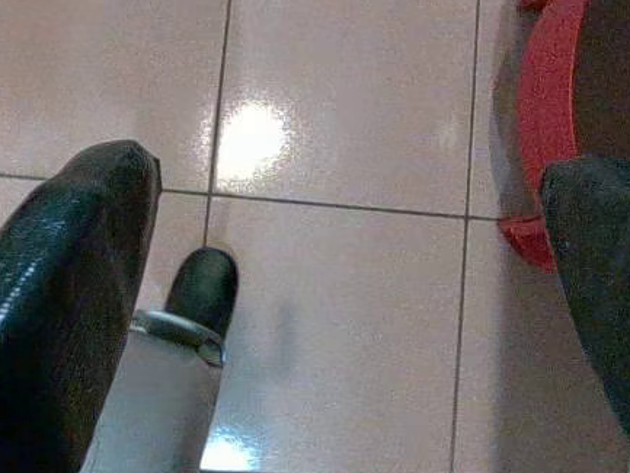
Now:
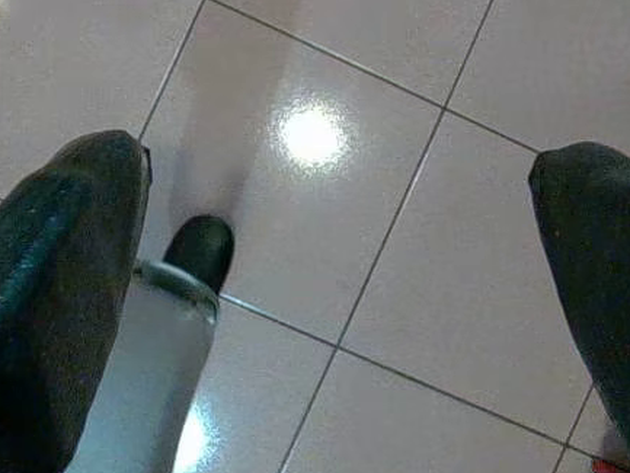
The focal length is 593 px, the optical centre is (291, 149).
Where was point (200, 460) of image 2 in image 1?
hidden
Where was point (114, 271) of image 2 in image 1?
on the gripper
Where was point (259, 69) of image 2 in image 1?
out of view
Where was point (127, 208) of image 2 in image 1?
on the gripper
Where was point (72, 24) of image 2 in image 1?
out of view
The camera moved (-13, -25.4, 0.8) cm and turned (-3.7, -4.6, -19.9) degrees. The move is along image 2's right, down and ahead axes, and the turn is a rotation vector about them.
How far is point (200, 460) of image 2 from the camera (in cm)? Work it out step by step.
Match in image 1: hidden, so can't triangulate
Depth ~ 62.8 cm
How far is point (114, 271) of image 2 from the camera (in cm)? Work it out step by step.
Match in image 1: it moves with the camera, so can't triangulate
Depth ~ 8.3 cm
